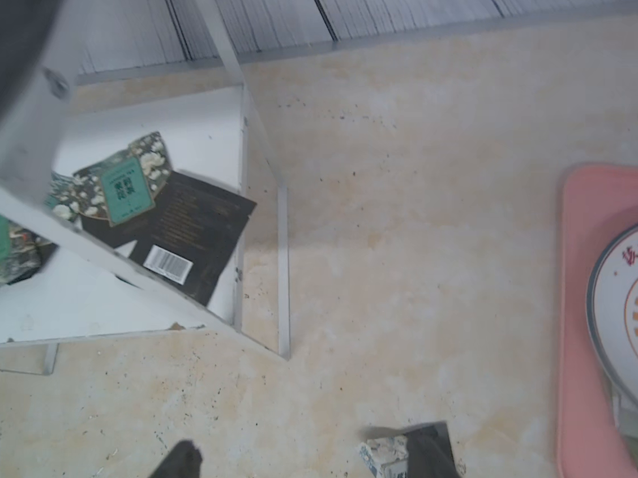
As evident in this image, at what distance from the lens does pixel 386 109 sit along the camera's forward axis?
47.8 cm

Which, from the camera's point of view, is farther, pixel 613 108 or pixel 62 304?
pixel 613 108

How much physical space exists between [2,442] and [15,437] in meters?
0.01

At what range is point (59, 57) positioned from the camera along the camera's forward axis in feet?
0.38

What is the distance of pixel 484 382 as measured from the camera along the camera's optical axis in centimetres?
35.5

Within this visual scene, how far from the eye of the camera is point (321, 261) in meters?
0.42

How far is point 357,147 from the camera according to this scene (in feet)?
1.53

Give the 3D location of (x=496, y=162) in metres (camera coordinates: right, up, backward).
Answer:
(0.196, 0.079, -0.429)

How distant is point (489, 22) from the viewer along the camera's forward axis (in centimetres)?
51.3

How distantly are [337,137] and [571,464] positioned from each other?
37.6 cm

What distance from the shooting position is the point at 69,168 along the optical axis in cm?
31.4

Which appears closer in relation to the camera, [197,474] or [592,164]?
[197,474]

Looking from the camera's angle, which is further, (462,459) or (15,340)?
(462,459)

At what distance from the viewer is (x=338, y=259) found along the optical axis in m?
0.42

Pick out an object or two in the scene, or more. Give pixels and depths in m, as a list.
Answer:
- pink rectangular tray [576,339]: 0.355 m

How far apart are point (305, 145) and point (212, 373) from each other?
0.27 meters

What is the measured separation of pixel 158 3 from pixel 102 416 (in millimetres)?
493

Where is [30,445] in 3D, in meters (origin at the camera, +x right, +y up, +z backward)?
(-0.311, -0.207, -0.404)
